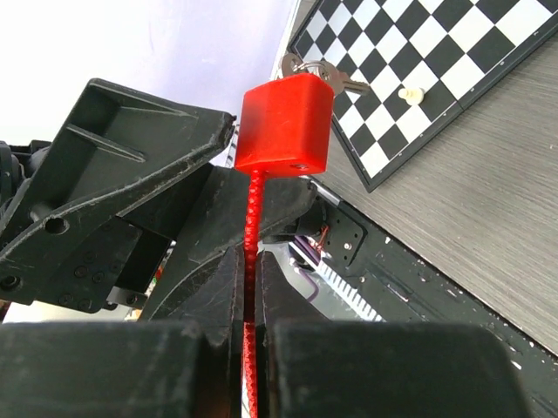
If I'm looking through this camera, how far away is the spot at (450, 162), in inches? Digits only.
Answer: 18.1
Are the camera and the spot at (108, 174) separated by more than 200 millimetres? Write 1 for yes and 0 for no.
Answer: 0
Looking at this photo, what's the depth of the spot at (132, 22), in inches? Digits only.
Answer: 24.0
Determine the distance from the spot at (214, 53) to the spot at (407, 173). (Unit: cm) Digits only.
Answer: 44.1
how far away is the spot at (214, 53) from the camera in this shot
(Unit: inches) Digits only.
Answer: 28.2
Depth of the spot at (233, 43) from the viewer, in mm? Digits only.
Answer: 726
